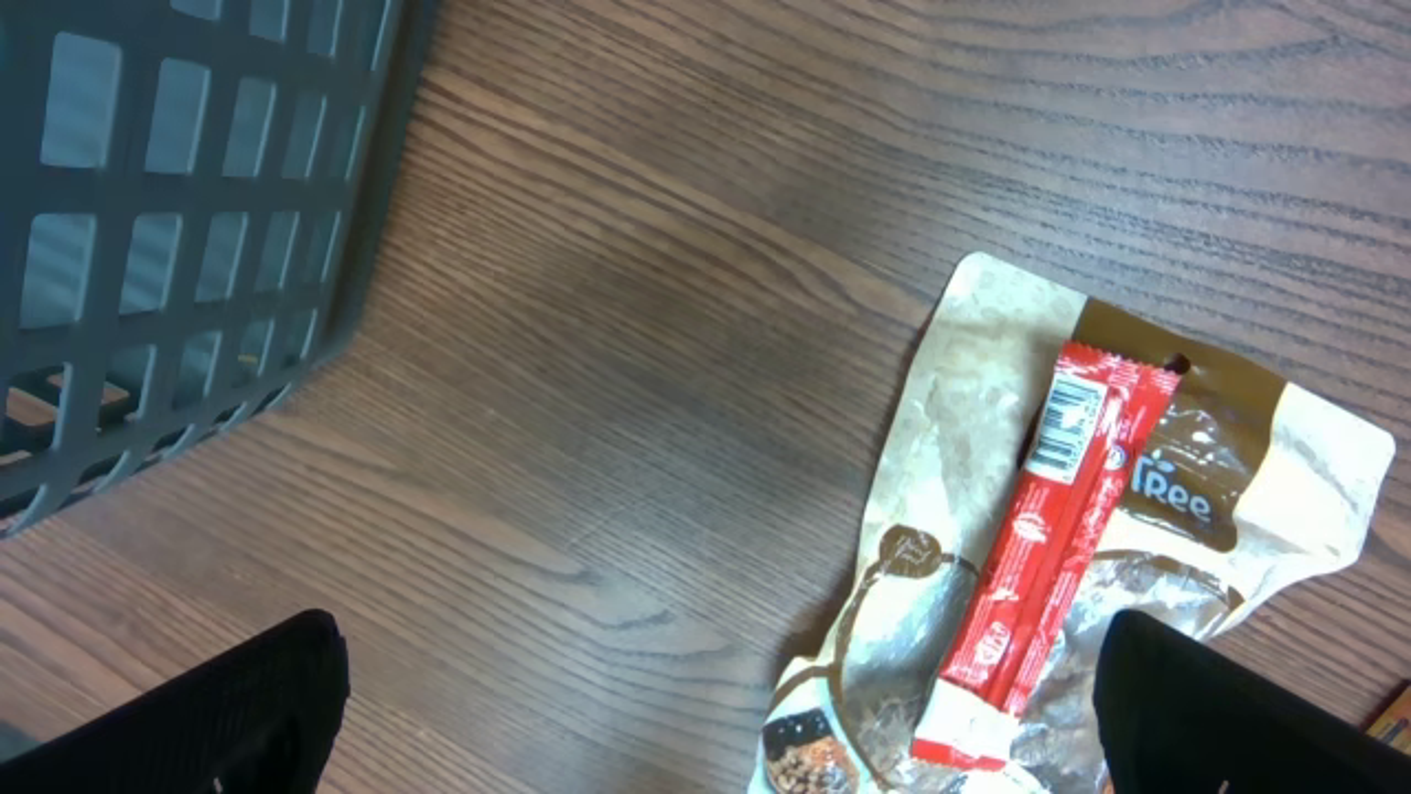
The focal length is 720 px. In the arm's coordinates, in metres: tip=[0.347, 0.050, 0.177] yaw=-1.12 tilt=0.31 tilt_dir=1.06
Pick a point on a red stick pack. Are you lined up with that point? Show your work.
Red stick pack: at (1110, 393)
Spot straight below the gripper: (794, 393)
Offset right in the image ≈ 0.097 m
Offset up in the image ≈ 0.012 m
Image right, in the arm's axes = (cos(yaw), sin(yaw)) = (cos(-1.12), sin(-1.12)) = (0.436, -0.900)
Image up, in the arm's axes = (-sin(yaw), cos(yaw)) = (0.900, 0.436)
Move = offset right × image right + offset up × image up = 0.097 × (0.436, -0.900) + 0.012 × (0.900, 0.436) = (0.053, -0.082) m
Goal = tip + move = (0.347, 0.050) + (0.053, -0.082) = (0.400, -0.032) m
Distance to move = √(0.053² + (-0.082)²) = 0.098 m
Lined up (within 0.02 m)? 0.098 ≥ 0.02, so no
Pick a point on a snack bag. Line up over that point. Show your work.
Snack bag: at (1242, 514)
Spot straight below the gripper: (794, 393)
Offset right in the image ≈ 0.147 m
Offset up in the image ≈ -0.028 m
Image right, in the arm's axes = (cos(yaw), sin(yaw)) = (cos(-1.12), sin(-1.12)) = (0.436, -0.900)
Image up, in the arm's axes = (-sin(yaw), cos(yaw)) = (0.900, 0.436)
Move = offset right × image right + offset up × image up = 0.147 × (0.436, -0.900) + (-0.028) × (0.900, 0.436) = (0.039, -0.145) m
Goal = tip + move = (0.347, 0.050) + (0.039, -0.145) = (0.386, -0.095) m
Distance to move = √(0.039² + (-0.145)²) = 0.150 m
Already lined up (within 0.02 m)? 0.150 ≥ 0.02, so no
